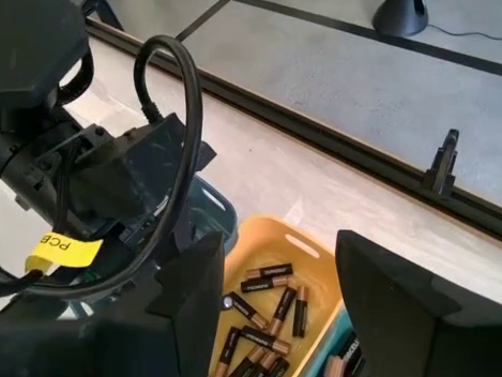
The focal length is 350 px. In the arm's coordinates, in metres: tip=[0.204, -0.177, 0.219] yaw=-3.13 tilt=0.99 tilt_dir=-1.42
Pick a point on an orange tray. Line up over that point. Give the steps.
Orange tray: pixel (274, 244)
Where the gripper would land: (311, 349)
Error right in the image ≈ -0.026 m
Error up in the image ≈ 0.097 m
Image right, in the arm's axes = (cos(yaw), sin(yaw)) = (cos(-3.13), sin(-3.13)) = (-1.000, -0.012)
Image up, in the arm's axes = (-sin(yaw), cos(yaw)) = (0.012, -1.000)
Move = error right * image right + error up * image up = -0.026 * (-1.000, -0.012) + 0.097 * (0.012, -1.000) = (0.027, -0.097) m
Goal = tip + move = (0.204, -0.177) + (0.027, -0.097) = (0.231, -0.274) m
Distance to move = sqrt(0.027^2 + (-0.097)^2) = 0.101 m
Lined up already (within 0.02 m)? 0.101 >= 0.02, so no
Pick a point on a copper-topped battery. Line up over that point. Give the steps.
Copper-topped battery: pixel (274, 271)
Where the gripper would land: (311, 349)
Error right in the image ≈ -0.028 m
Error up in the image ≈ 0.076 m
Image right, in the arm's axes = (cos(yaw), sin(yaw)) = (cos(-3.13), sin(-3.13)) = (-1.000, -0.012)
Image up, in the arm's axes = (-sin(yaw), cos(yaw)) = (0.012, -1.000)
Move = error right * image right + error up * image up = -0.028 * (-1.000, -0.012) + 0.076 * (0.012, -1.000) = (0.029, -0.076) m
Goal = tip + move = (0.204, -0.177) + (0.029, -0.076) = (0.233, -0.253) m
Distance to move = sqrt(0.029^2 + (-0.076)^2) = 0.081 m
Lined up already (within 0.02 m)? 0.081 >= 0.02, so no
